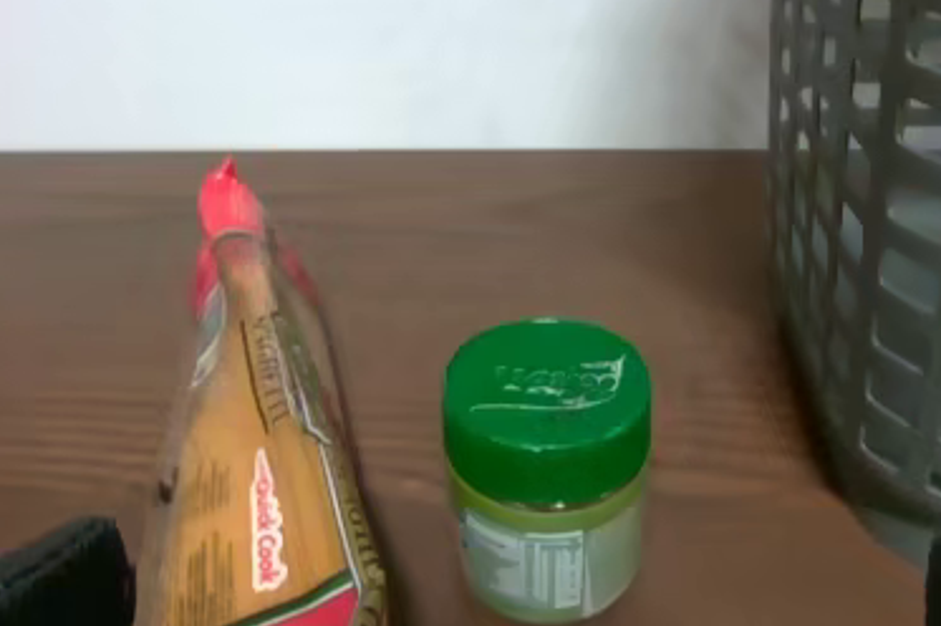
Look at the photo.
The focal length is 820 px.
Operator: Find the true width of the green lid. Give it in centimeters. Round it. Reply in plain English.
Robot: Roughly 6 cm.
